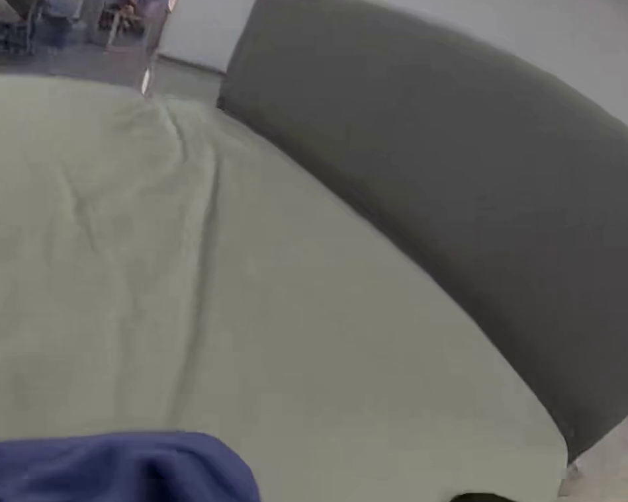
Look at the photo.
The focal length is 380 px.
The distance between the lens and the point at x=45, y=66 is 307.0 cm.
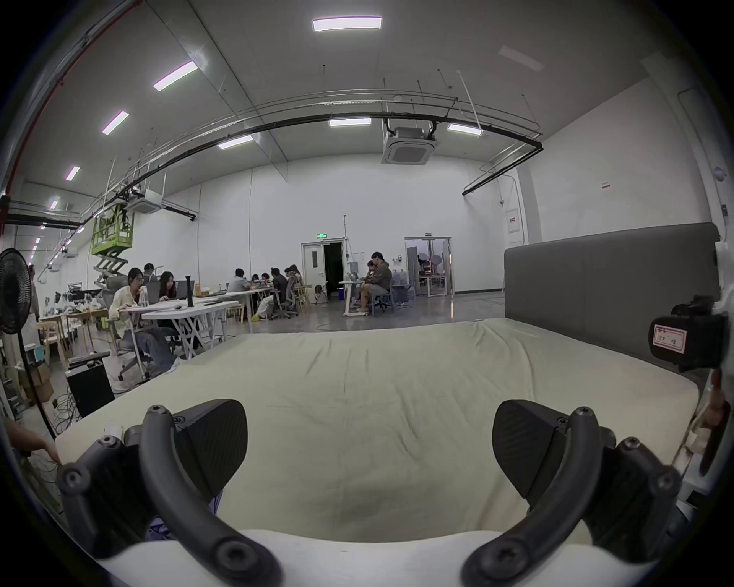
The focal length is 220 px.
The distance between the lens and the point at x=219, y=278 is 682.7 cm.
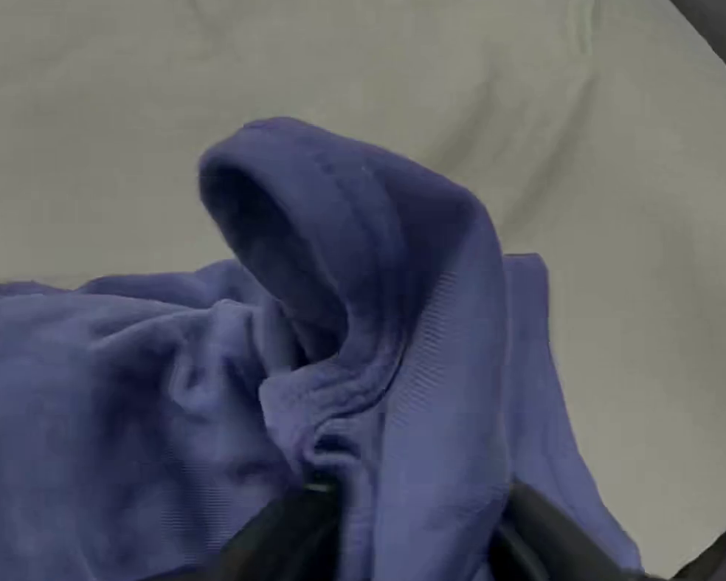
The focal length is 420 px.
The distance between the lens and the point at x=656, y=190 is 26.0 cm.
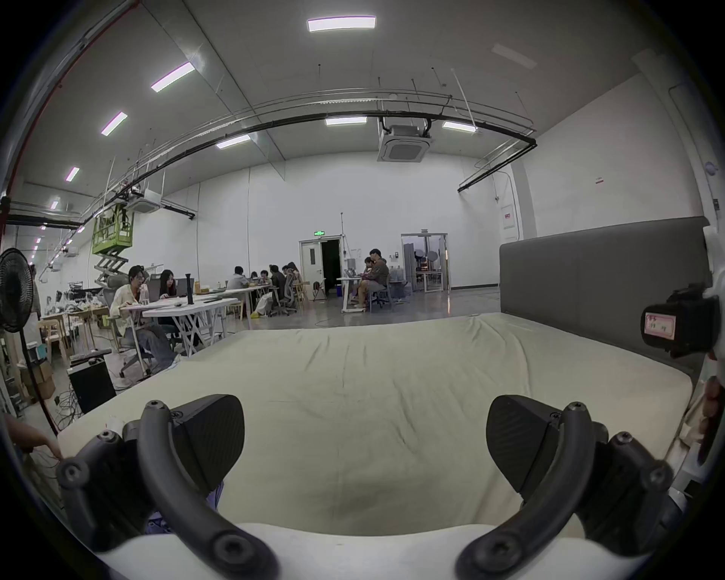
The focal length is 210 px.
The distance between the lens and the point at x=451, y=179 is 696.5 cm.
